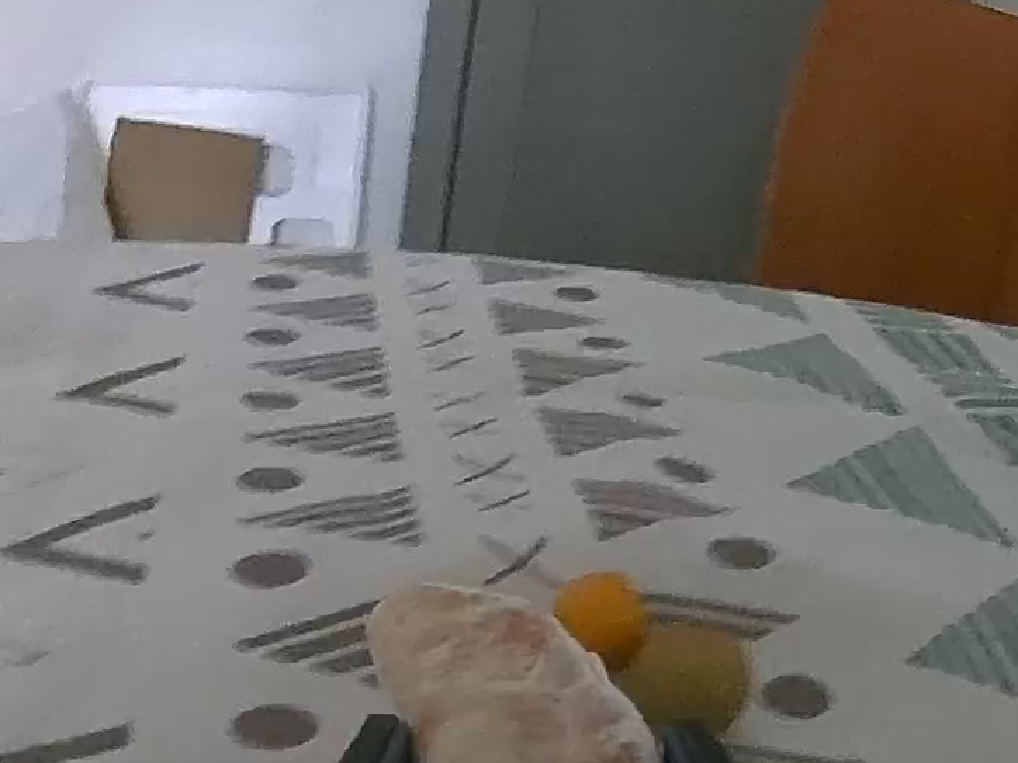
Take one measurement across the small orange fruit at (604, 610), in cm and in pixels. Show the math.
Real span ≈ 2.2 cm
Edges: (574, 581), (639, 645)
Span in pixels = √((639 - 574)² + (645 - 581)²) = 91 px
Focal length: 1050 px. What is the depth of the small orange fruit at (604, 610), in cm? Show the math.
Distance from the camera = focal length × real span / span in pixels = 1050 × 2.2 / 91 = 25.4 cm
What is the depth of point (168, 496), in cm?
27.6
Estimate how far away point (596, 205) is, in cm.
167.3
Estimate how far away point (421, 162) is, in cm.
159.2
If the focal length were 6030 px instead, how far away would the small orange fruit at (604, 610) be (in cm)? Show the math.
Distance from the camera = focal length × real span / span in pixels = 6030 × 2.2 / 91 = 145.8 cm
